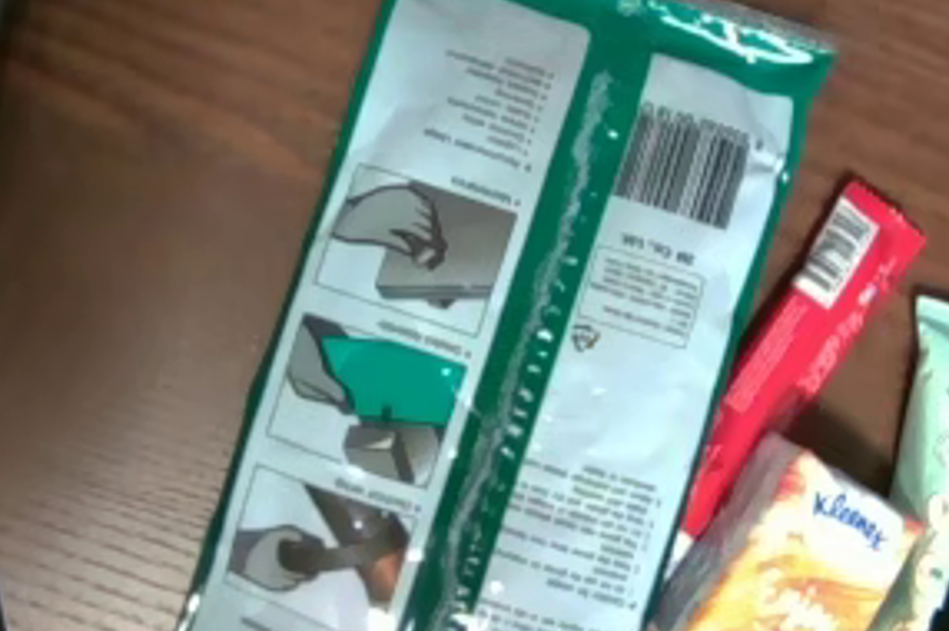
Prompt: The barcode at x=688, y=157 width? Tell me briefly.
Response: For the barcode at x=688, y=157, the width is 1.4 inches.

